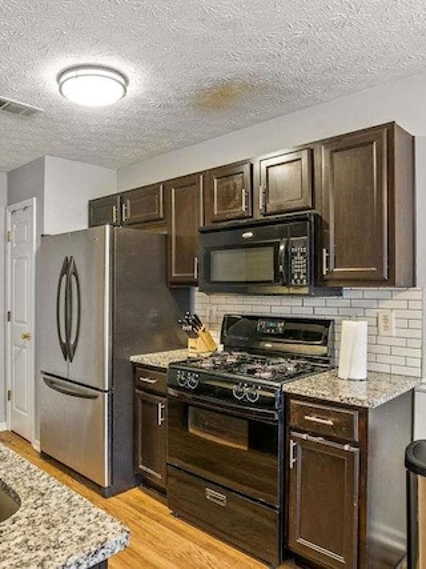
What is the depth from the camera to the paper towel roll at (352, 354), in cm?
231.1
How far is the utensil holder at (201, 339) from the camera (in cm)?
320.7
